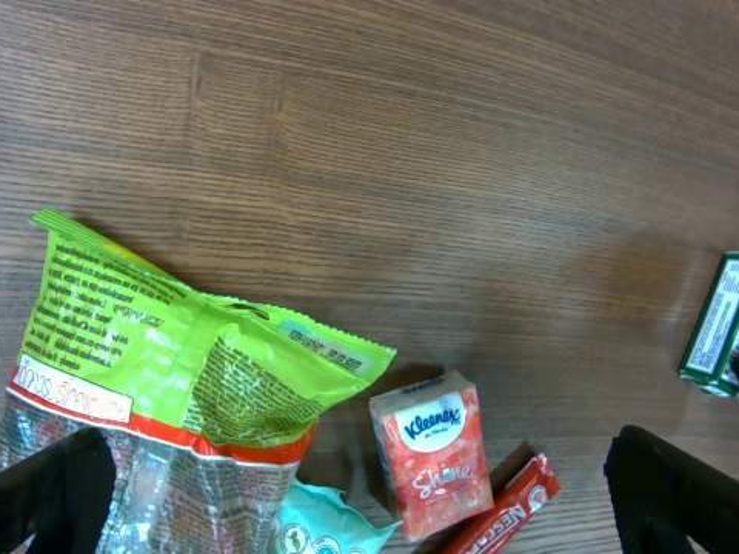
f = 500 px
### Would choosing the red packet at (x=425, y=414) be an error if the request was for whichever of the red packet at (x=425, y=414) and the green packet at (x=202, y=370) is further left in the image?
yes

### If this photo were flipped vertically, top to bottom, would the green packet at (x=202, y=370) be on the right or left side of the red packet at (x=425, y=414)?
left

